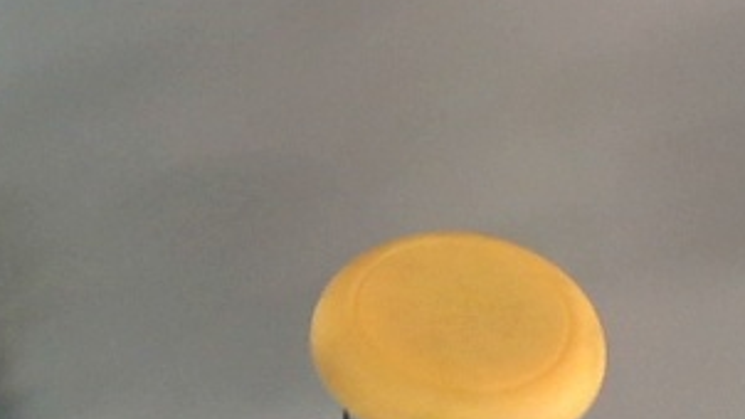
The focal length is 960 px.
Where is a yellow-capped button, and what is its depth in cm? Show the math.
Position in the image: (455, 338)
Opposite edges: (312, 343), (603, 343)
Size in the image = 603 - 312 = 291 px
Actual size ≈ 3.8 cm
Depth = focal length × actual size / size in the image = 960 × 3.8 / 291 = 12.5 cm
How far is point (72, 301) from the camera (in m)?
0.271
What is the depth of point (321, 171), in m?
0.250
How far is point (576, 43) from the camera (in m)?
0.234
